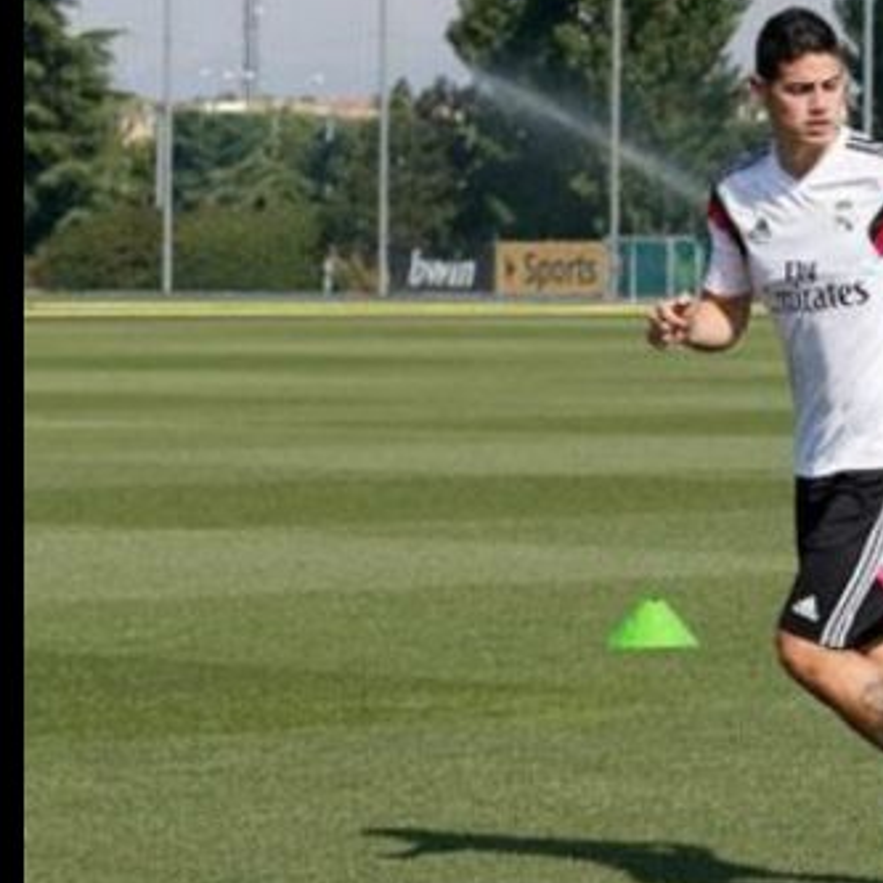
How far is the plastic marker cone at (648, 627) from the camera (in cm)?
1650.0
